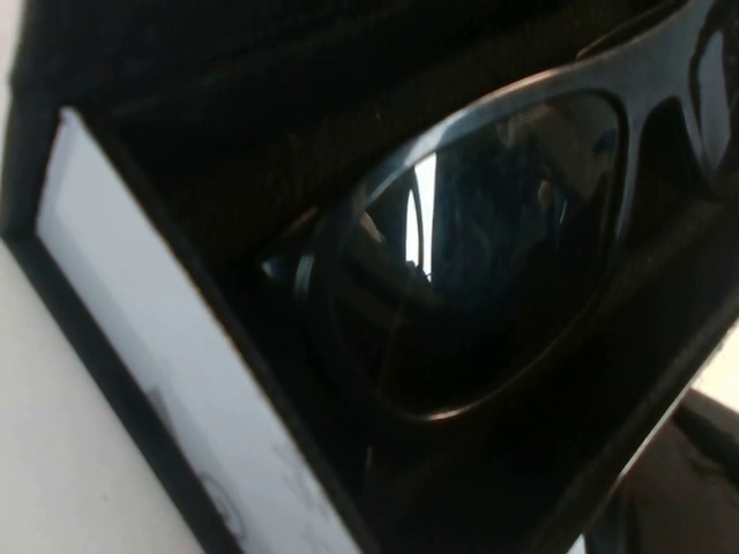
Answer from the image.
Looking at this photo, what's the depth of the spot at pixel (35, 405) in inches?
3.2 inches
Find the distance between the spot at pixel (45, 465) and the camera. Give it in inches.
3.1 inches
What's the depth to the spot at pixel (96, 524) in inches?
3.2 inches
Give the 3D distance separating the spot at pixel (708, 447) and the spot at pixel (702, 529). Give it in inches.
0.8 inches
